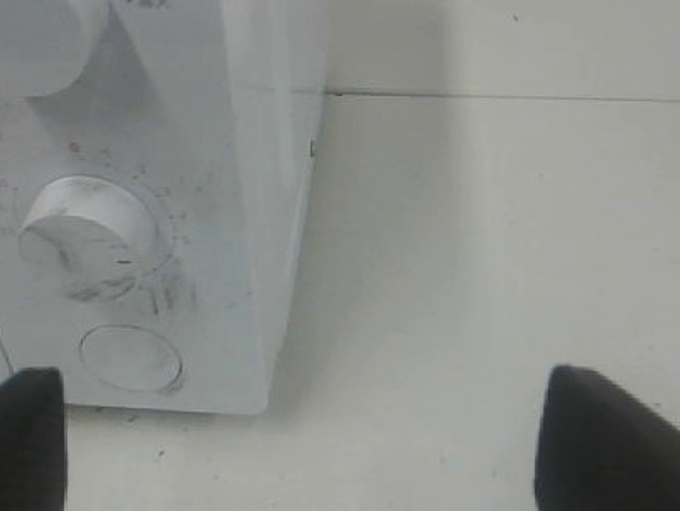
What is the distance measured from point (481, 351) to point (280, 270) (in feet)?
0.312

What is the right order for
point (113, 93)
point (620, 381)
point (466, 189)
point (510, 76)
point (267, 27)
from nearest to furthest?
point (113, 93)
point (267, 27)
point (620, 381)
point (466, 189)
point (510, 76)

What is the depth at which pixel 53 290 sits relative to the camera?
0.248 m

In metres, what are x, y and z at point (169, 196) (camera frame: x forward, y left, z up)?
(0.241, 0.049, 0.017)

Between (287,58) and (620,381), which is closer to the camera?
(287,58)

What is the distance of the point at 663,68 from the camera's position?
20.78 inches

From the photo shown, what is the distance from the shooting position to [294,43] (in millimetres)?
330

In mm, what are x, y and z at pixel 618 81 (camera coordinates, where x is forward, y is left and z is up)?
(516, -168, 106)

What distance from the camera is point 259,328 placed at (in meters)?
0.281

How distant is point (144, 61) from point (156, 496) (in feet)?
0.550

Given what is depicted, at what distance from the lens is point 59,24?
18.7 centimetres

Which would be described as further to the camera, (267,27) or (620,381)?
(620,381)

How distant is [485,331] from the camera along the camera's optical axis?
1.204ft

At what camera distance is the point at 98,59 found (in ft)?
0.693

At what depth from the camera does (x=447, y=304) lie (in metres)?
0.379

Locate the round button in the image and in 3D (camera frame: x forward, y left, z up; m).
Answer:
(132, 358), at (0.292, 0.072, -0.036)

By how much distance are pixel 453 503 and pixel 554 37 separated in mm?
356

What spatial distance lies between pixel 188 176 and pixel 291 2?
116 mm
